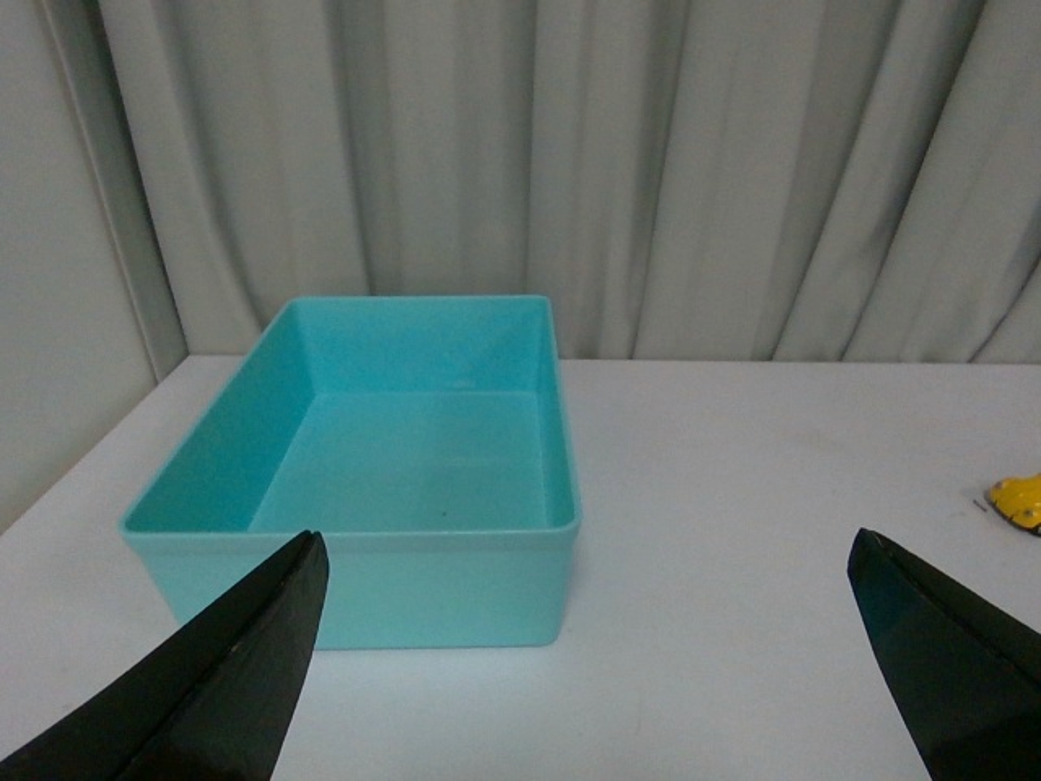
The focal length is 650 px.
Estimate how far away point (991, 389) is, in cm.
68.1
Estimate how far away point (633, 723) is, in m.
0.354
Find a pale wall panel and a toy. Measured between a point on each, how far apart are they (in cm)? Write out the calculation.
Pale wall panel: at (51, 275), depth ≈ 51.8 cm
Toy: at (1022, 501), depth ≈ 48.2 cm
Gap in the image plane ≈ 77.5 cm
Depth gap = 51.8 - 48.2 = 3.6 cm
Distance = √(gap in the image plane² + depth gap²) = √(77.5² + 3.6²) = 77.6 cm
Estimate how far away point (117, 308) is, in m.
0.585
